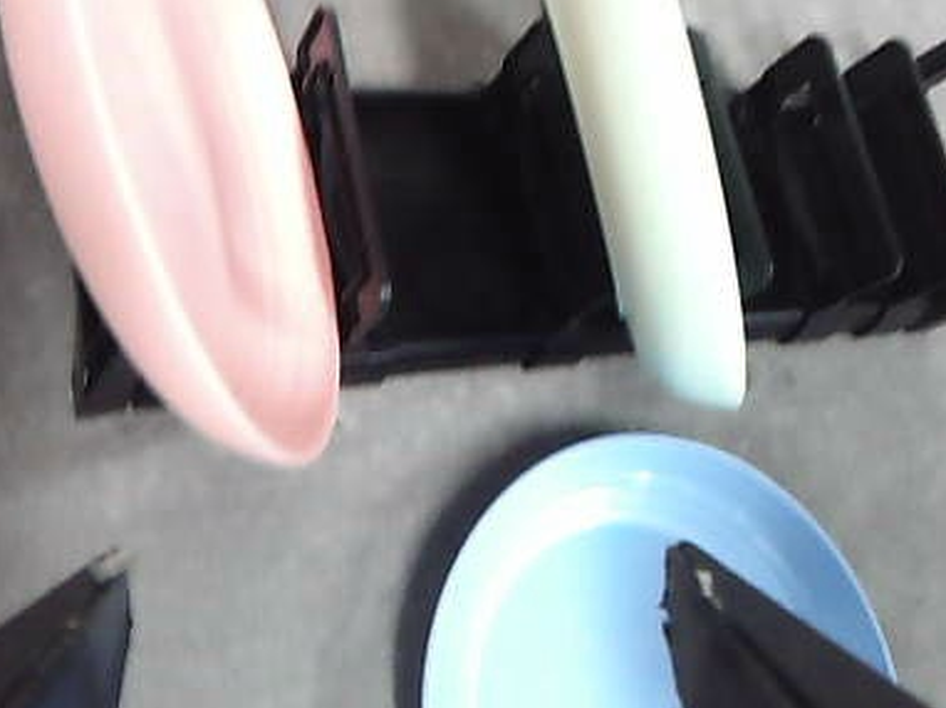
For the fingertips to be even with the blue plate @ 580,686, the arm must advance twenty-two centimetres.
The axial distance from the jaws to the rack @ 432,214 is thirty-two centimetres.
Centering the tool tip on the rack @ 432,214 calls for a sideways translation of one centimetre to the right.
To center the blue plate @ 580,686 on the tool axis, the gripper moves six centimetres to the right and nineteen centimetres down.
